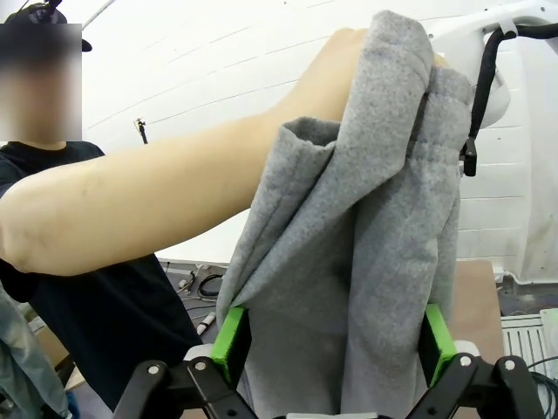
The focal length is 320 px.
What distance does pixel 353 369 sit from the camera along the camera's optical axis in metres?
0.129

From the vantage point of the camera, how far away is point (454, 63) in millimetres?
350

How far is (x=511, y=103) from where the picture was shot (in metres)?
1.185

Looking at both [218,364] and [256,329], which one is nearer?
[218,364]

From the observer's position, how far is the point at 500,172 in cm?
134.7

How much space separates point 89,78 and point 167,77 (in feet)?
3.226

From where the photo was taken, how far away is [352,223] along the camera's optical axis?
0.128m

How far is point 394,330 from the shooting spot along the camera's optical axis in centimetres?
11.5

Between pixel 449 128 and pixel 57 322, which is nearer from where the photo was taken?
pixel 449 128

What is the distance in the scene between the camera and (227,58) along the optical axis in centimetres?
176.1

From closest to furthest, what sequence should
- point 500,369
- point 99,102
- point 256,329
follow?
point 500,369 < point 256,329 < point 99,102

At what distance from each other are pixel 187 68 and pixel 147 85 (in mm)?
404

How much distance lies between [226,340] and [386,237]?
0.232 ft

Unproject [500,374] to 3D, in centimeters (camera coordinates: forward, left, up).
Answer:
(7.4, -7.2, -5.2)

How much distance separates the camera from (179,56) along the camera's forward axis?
187.6 cm

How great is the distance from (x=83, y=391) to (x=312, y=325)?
2.336 metres

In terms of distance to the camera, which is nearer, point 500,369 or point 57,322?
point 500,369

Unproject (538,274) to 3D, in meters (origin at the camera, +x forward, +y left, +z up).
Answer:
(1.413, -1.573, -0.372)

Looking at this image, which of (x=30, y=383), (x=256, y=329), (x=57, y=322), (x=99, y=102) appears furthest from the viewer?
(x=99, y=102)

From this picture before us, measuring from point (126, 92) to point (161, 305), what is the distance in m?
2.168

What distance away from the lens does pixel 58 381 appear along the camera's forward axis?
1.427 meters

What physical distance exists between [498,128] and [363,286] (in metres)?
1.639

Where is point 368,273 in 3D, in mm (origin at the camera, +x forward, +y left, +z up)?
(120, -36, -24)
